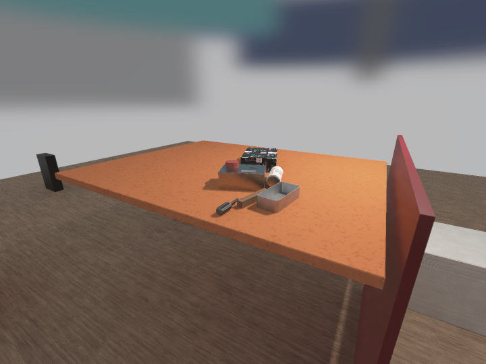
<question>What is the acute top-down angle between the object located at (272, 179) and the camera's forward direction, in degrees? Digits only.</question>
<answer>14</answer>
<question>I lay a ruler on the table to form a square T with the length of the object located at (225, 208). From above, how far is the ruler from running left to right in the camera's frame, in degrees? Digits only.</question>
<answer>30</answer>
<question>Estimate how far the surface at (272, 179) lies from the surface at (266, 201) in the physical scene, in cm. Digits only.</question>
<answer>19.0</answer>
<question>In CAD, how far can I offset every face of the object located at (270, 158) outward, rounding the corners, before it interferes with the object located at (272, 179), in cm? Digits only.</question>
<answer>6.4</answer>
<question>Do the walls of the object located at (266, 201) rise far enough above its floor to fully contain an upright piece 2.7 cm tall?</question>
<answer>Yes.</answer>
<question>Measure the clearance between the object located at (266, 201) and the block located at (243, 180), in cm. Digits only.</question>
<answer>5.0</answer>
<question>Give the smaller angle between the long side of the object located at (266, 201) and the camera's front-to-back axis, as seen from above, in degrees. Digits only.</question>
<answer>37</answer>
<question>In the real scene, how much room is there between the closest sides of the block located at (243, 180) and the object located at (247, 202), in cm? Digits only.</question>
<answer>2.4</answer>
